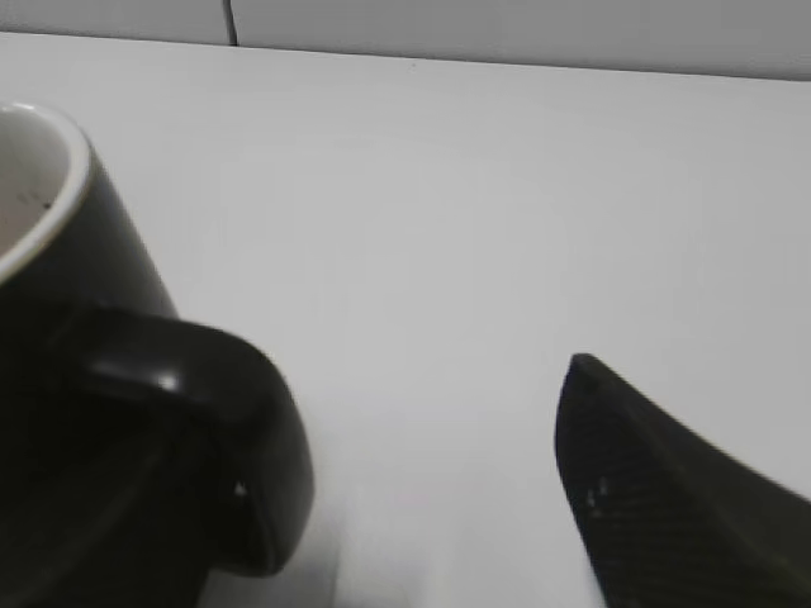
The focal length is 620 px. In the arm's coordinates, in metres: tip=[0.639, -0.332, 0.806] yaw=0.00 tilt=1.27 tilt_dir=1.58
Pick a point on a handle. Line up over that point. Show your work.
Handle: pixel (262, 412)
Where the gripper would land: (409, 506)
Gap right in the image ≈ -0.019 m
Gap up in the image ≈ -0.019 m (as if seen from straight overhead; perspective puts the point's pixel above the landing spot)
Image right, in the arm's axes = (cos(yaw), sin(yaw)) = (cos(0.00), sin(0.00)) = (1.000, 0.000)
Image up, in the arm's axes = (-sin(yaw), cos(yaw)) = (0.000, 1.000)
Move = gap right * image right + gap up * image up = -0.019 * (1.000, 0.000) + (-0.019) * (0.000, 1.000) = (-0.019, -0.019) m
Goal = tip + move = (0.639, -0.332) + (-0.019, -0.019) = (0.620, -0.351) m
Length of the move = sqrt((-0.019)^2 + (-0.019)^2) = 0.027 m
Lined up to begin with (within 0.02 m)? 0.027 >= 0.02, so no
